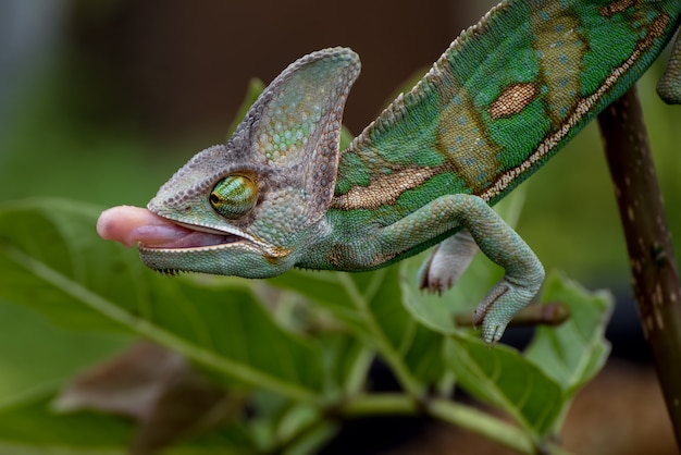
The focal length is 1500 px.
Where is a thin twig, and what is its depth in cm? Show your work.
Location: (647, 244)
Endpoints: (621, 97), (680, 446)
Span in pixels = √((680 - 621)² + (446 - 97)²) = 354 px
Real span ≈ 8.4 cm
Depth = focal length · real span / span in pixels = 1500 · 8.4 / 354 = 35.6 cm
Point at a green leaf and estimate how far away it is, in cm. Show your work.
Location: (375, 318)
Endpoints: (288, 272), (441, 370)
Span in pixels = √((441 - 288)² + (370 - 272)²) = 182 px
Real span ≈ 5.6 cm
Depth = focal length · real span / span in pixels = 1500 · 5.6 / 182 = 46.2 cm
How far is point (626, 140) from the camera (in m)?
0.35
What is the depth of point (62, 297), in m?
0.47
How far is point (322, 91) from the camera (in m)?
0.32
